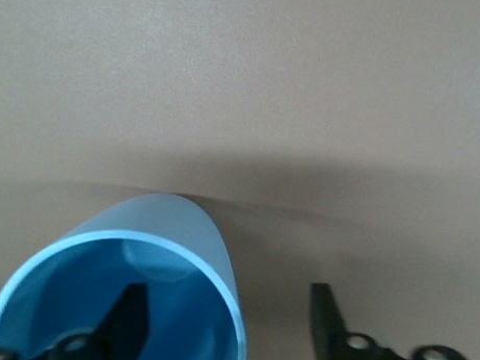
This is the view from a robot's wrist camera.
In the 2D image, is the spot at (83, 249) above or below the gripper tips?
above
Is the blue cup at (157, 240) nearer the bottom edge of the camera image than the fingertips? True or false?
false
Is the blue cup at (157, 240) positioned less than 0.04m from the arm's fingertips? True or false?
false
